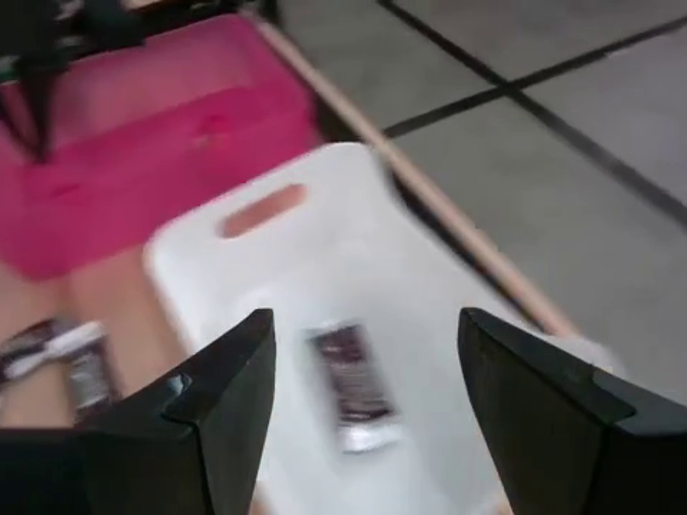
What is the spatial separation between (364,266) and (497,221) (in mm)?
1209

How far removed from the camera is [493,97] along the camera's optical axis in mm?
1813

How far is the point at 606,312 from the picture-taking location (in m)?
1.211

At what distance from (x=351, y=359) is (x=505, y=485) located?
0.179 meters

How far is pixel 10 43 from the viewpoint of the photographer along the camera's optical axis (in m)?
0.278

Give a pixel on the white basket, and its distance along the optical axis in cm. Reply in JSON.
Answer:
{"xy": [454, 286], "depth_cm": 25.0}

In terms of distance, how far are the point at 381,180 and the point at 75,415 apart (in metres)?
0.226

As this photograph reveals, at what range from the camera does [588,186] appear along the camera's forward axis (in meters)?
1.481

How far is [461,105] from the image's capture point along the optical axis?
1802 millimetres

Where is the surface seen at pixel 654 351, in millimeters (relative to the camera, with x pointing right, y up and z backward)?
(757, -228, -1137)

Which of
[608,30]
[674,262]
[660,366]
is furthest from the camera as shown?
[608,30]

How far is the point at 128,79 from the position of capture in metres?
0.427

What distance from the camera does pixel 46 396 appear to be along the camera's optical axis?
278mm

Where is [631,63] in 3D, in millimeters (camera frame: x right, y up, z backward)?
(1164, 783, -1874)

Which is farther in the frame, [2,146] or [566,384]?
[2,146]

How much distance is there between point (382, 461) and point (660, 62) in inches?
88.09

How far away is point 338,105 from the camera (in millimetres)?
413

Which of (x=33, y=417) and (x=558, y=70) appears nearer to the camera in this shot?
(x=33, y=417)
